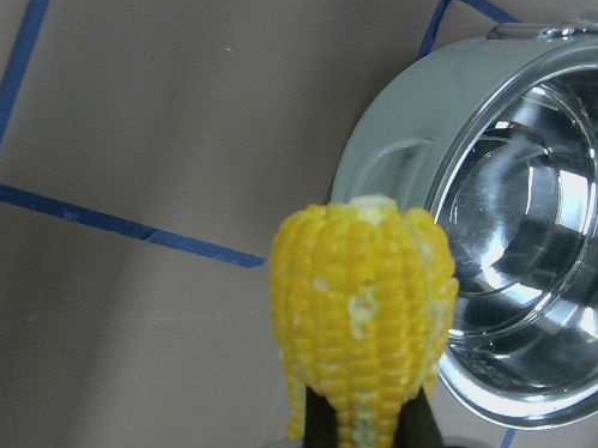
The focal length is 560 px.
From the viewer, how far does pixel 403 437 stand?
130mm

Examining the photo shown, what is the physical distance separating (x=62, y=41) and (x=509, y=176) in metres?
0.320

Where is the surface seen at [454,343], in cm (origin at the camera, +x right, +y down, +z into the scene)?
(11.2, 8.6, 39.8)

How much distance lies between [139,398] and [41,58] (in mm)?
231

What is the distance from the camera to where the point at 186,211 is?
374 mm

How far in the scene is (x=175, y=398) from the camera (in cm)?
40.3

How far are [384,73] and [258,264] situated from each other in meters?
0.165

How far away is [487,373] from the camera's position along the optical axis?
14.10 inches

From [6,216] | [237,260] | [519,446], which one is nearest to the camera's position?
[6,216]

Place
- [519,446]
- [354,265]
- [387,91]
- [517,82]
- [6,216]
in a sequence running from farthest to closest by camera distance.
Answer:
1. [519,446]
2. [387,91]
3. [6,216]
4. [517,82]
5. [354,265]

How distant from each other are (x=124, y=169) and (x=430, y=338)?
262 millimetres

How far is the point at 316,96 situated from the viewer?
0.386 meters

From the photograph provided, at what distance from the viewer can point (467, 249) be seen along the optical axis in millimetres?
419

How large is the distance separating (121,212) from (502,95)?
0.239 metres

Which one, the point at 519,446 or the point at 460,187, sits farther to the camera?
the point at 519,446

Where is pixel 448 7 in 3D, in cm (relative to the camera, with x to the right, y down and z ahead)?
(11.0, -16.0, 40.4)

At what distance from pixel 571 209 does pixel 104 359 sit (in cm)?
36.1

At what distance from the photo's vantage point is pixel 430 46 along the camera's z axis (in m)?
0.406

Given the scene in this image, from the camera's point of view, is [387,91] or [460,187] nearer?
[387,91]

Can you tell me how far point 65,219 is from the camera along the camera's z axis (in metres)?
0.350

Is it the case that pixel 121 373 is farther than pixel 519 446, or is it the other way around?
pixel 519 446

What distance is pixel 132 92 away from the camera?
34.6 cm

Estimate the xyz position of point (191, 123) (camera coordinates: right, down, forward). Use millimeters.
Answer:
(-70, -65, 362)
